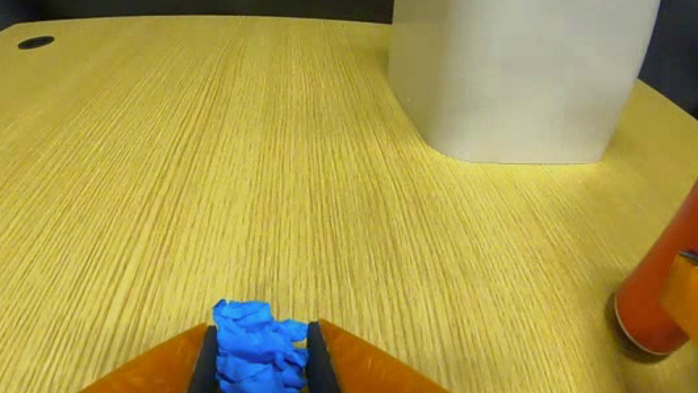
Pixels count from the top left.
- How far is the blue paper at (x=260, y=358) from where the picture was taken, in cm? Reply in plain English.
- 12.6 centimetres or so.
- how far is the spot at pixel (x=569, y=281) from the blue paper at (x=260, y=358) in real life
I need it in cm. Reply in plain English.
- Around 17.0 centimetres.
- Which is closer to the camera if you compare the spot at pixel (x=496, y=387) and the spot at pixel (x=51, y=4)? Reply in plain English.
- The spot at pixel (x=496, y=387), by the look of it.
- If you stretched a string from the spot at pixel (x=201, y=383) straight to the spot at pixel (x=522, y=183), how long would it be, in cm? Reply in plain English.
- roughly 24.8 centimetres
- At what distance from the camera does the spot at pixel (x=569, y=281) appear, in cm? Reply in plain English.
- It's 20.6 centimetres away.
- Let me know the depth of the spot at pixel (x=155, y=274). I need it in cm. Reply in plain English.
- The depth is 17.2 centimetres.
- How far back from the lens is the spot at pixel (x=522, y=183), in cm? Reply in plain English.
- Around 27.7 centimetres.
